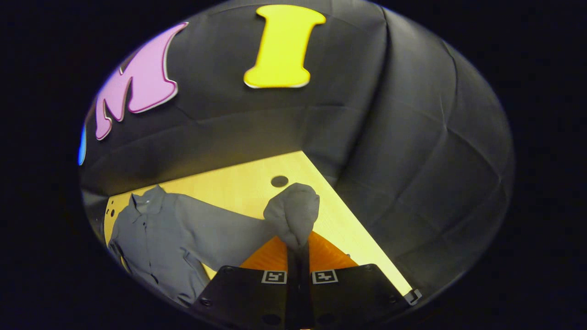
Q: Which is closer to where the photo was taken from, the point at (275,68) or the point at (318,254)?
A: point at (318,254)
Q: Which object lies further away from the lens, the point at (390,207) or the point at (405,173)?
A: point at (390,207)
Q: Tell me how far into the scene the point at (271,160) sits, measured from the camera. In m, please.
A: 0.492
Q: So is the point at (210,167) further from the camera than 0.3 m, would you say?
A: Yes
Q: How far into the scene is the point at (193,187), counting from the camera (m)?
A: 0.378
